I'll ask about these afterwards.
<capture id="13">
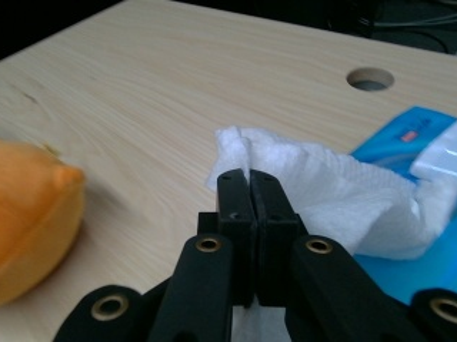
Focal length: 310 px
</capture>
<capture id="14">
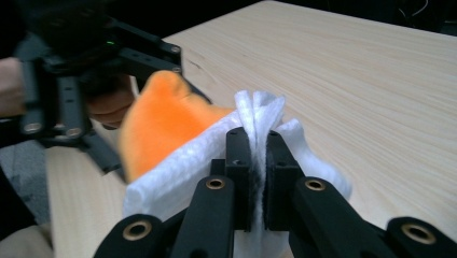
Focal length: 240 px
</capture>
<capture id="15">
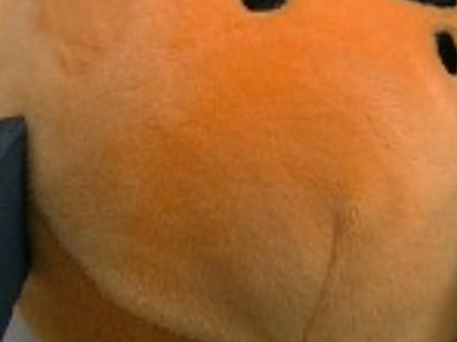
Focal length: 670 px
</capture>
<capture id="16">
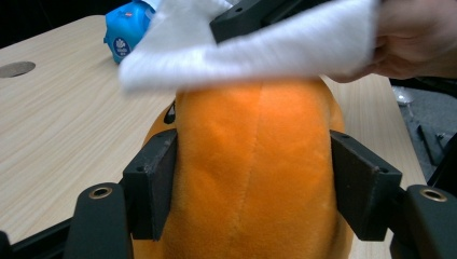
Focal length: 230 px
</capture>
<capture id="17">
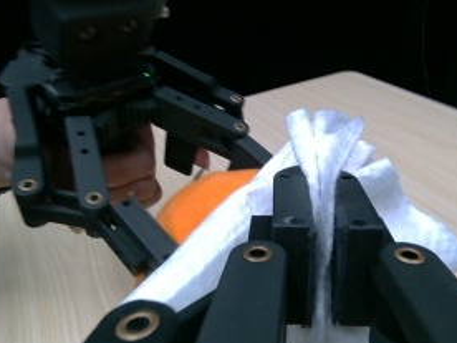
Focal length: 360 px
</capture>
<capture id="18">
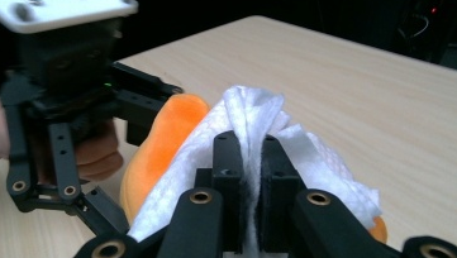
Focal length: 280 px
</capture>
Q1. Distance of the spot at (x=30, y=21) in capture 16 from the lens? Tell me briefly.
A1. Approximately 1.76 m.

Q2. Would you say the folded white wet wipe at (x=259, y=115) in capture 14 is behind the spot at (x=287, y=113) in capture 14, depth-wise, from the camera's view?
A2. no

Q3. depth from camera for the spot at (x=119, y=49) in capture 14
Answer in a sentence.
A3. It's 0.18 m away.

